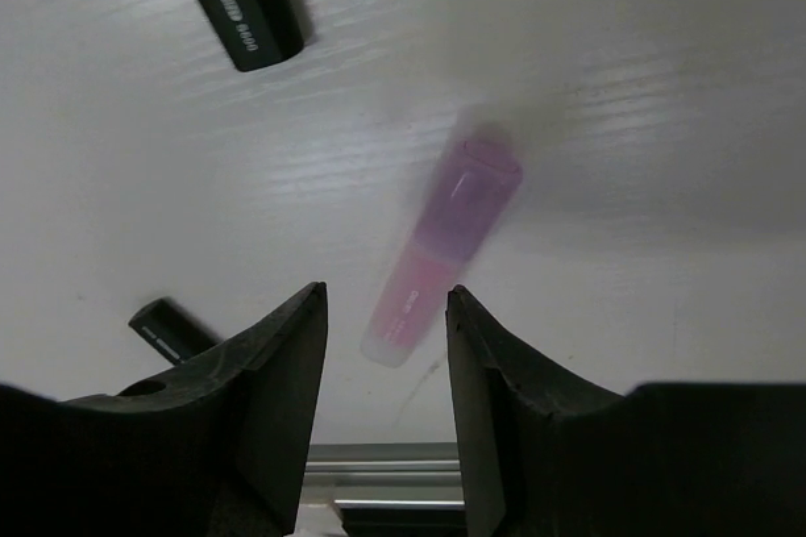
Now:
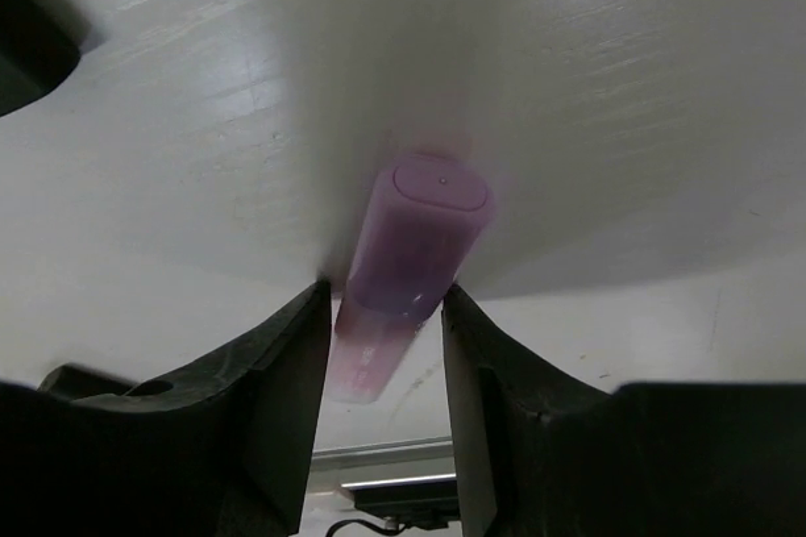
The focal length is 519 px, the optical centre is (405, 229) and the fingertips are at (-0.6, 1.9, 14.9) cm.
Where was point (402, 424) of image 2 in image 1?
[406, 426]
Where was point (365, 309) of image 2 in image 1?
[421, 250]
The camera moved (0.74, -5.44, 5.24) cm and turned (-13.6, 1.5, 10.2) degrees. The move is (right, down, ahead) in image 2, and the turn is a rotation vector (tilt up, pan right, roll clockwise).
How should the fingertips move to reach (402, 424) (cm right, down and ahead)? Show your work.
Same point in image 1: (406, 426)
Lens distortion: small
With the camera's turn undone = (406, 426) rotated by (13.6, -1.5, -10.2) degrees = (415, 293)
Shift in y = 293 - 424 = -131 px
Pixels from centre = 293 - 229 = 64 px
Depth = (focal length * move down - pixels from centre * move ahead) / shift = (519 * (-5.44) - 64 * 5.24) / (-131) = (-2823.36 - 335.36) / (-131) = -3158.72 / (-131) = 24.1 cm
Right of the camera = (x - centre x) * depth / focal length = (402 - 405) * 24.1 / 519 = -0.1 cm
Down from the camera = (y - centre y) * depth / focal length = (424 - 229) * 24.1 / 519 = 9.1 cm
From the fingertips = (right, down, depth) - fingertips = (-0.1, 9.1, 24.1) - (-0.6, 1.9, 14.9) = (0.5, 7.2, 9.2) cm
Between the fingers? no
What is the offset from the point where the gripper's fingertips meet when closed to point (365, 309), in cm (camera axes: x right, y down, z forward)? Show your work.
Same point in image 1: (421, 250)
Lens distortion: small
With the camera's turn undone = (421, 250) rotated by (13.6, -1.5, -10.2) degrees = (400, 124)
Shift in y = 124 - 309 = -185 px
Pixels from centre = 124 - 229 = -105 px
Depth = (focal length * move down - pixels from centre * move ahead) / shift = (519 * (-5.44) - (-105) * 5.24) / (-185) = (-2823.36 - (-550.2)) / (-185) = -2273.16 / (-185) = 12.3 cm
Right of the camera = (x - centre x) * depth / focal length = (365 - 405) * 12.3 / 519 = -0.9 cm
Down from the camera = (y - centre y) * depth / focal length = (309 - 229) * 12.3 / 519 = 1.9 cm
From the fingertips = (right, down, depth) - fingertips = (-0.9, 1.9, 12.3) - (-0.6, 1.9, 14.9) = (-0.3, 0.0, -2.6) cm
Between the fingers? no
